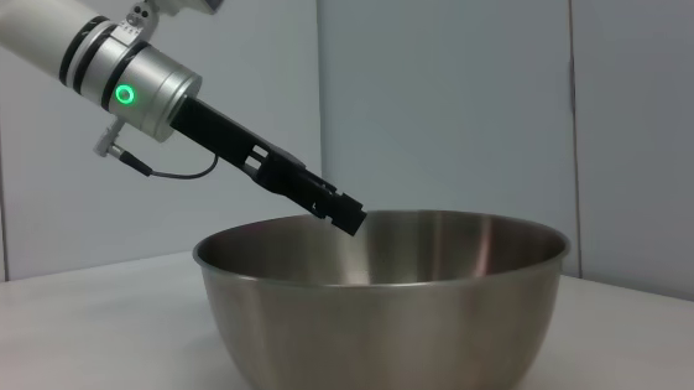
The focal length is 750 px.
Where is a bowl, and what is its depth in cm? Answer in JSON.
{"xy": [410, 322], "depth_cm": 35.1}
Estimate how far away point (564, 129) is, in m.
0.713
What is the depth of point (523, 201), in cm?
76.2
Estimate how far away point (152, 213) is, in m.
0.883
